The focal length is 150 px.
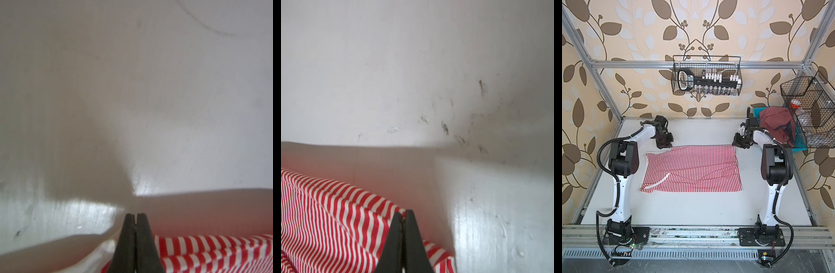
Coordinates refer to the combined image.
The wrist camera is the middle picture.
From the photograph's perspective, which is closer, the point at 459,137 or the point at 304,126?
the point at 459,137

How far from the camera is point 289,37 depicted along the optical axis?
19.8cm

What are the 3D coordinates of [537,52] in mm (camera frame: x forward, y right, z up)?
(97, 70, 47)

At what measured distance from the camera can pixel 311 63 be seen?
185 mm

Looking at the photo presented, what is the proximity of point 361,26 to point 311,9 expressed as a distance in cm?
9.1

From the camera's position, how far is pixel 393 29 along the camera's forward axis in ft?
0.43

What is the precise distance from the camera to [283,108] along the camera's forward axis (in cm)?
22.7

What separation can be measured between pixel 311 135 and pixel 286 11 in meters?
0.17

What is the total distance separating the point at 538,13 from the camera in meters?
0.10

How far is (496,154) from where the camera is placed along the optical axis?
113 millimetres

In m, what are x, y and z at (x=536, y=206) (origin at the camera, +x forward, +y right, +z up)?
(0.108, 0.076, -0.042)

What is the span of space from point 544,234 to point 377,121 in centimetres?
14.9

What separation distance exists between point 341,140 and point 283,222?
247 mm

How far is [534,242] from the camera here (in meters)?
0.11

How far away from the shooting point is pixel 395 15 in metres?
0.13

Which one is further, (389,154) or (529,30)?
(389,154)

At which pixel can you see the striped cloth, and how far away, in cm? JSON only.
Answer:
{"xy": [311, 212], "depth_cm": 22.2}

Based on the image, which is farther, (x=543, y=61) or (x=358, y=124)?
(x=358, y=124)
